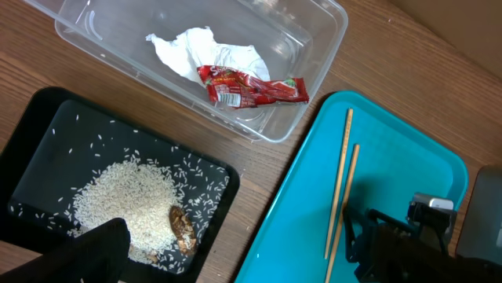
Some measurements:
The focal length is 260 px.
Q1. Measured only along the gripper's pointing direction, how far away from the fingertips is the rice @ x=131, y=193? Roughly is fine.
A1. Approximately 21 centimeters.

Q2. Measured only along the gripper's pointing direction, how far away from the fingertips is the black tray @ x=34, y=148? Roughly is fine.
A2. Approximately 22 centimeters.

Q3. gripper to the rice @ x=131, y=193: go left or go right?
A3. Left.

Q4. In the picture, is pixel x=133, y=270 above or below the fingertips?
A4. Below.

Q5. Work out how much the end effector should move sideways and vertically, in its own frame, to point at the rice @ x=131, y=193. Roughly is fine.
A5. Left 16 centimeters and down 14 centimeters.

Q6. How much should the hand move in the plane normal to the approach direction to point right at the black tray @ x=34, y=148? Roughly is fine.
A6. Left 28 centimeters and down 8 centimeters.

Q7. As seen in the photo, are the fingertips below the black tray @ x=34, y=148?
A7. Yes.

